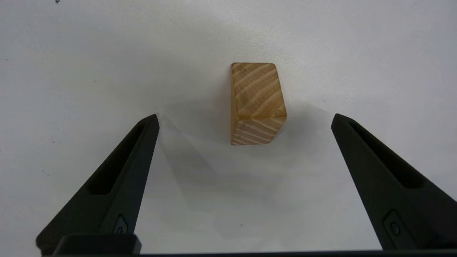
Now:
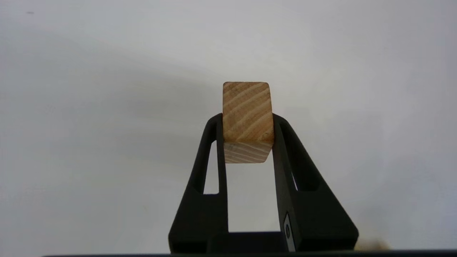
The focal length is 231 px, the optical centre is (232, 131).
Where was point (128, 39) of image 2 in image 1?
[210, 72]
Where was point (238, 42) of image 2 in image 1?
[368, 102]
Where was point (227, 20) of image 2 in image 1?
[363, 67]
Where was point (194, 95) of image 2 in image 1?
[285, 165]
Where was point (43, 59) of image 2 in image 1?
[64, 83]
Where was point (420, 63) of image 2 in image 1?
out of view
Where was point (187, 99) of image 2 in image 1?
[274, 170]
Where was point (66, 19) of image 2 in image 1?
[116, 24]
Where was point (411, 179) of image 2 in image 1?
out of view
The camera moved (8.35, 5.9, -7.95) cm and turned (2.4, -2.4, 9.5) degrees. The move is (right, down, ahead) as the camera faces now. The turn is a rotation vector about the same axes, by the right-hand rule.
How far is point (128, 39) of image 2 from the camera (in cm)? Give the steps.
Match in image 1: (210, 72)
Lens distortion: small
Corrected for the turn = (210, 72) rotated by (-2.4, 2.4, -9.5) degrees = (211, 86)
Parallax in x = 211 − 128 = 83 px
Pixels from centre = 211 − 232 = -21 px
Depth = (focal length × move right − pixels from centre × move ahead) / parallax = (231 × 8.35 − (-21) × (-7.95)) / 83 = (1928.85 − 166.95) / 83 = 1761.9 / 83 = 21.2 cm
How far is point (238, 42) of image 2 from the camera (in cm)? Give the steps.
Match in image 1: (368, 102)
Lens distortion: small
Corrected for the turn = (368, 102) rotated by (-2.4, 2.4, -9.5) degrees = (374, 88)
Parallax in x = 374 − 238 = 136 px
Pixels from centre = 374 − 232 = 142 px
Depth = (focal length × move right − pixels from centre × move ahead) / parallax = (231 × 8.35 − 142 × (-7.95)) / 136 = (1928.85 − (-1128.9)) / 136 = 3057.75 / 136 = 22.5 cm
